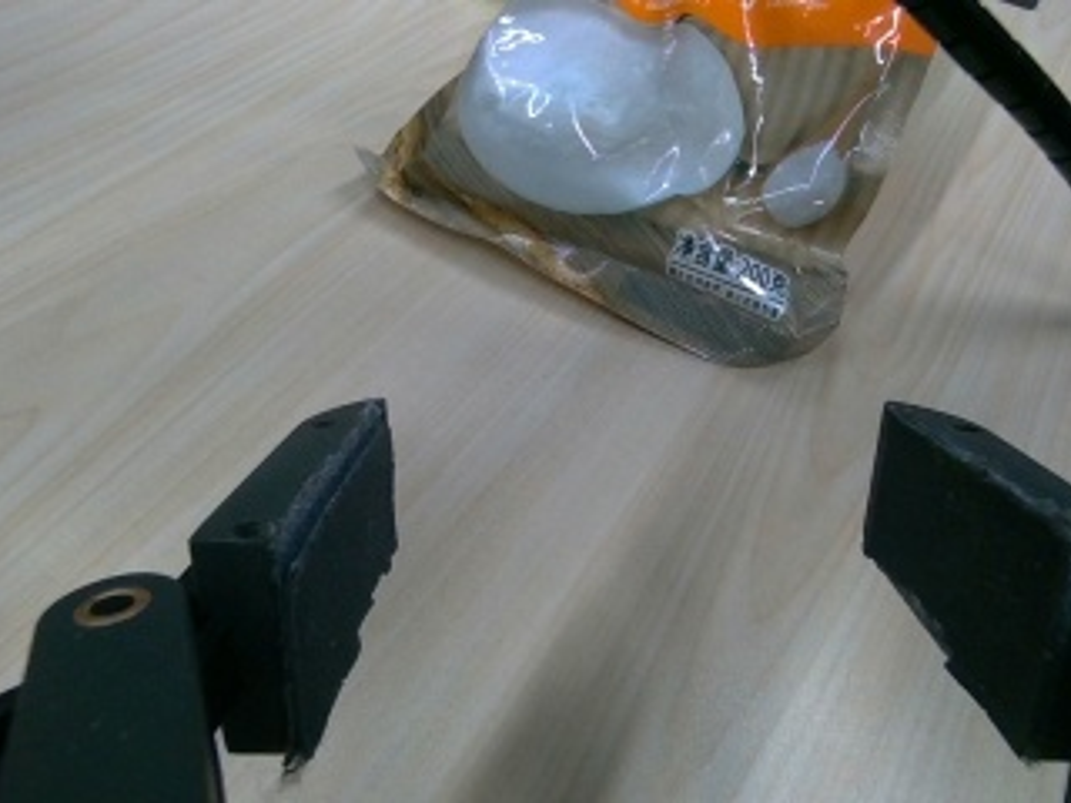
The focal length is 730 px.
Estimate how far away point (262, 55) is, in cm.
26.8
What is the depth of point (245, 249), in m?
0.21
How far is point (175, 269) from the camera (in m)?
0.20
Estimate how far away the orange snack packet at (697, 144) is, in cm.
21.1
